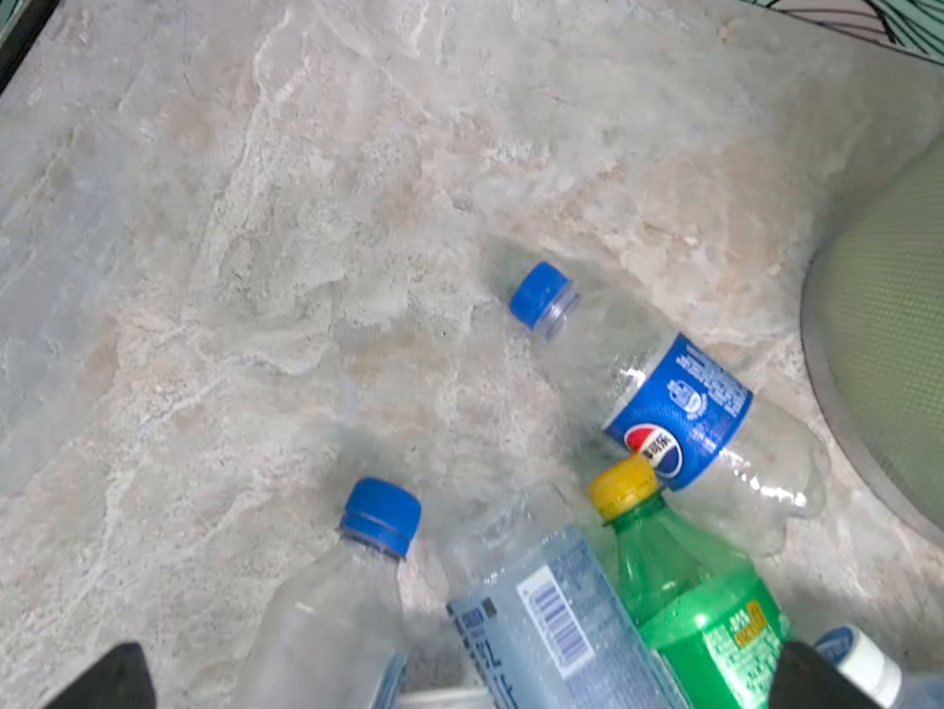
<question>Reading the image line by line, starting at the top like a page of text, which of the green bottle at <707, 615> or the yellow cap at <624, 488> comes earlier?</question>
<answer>The yellow cap</answer>
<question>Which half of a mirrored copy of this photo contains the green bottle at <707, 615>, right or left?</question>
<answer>Left</answer>
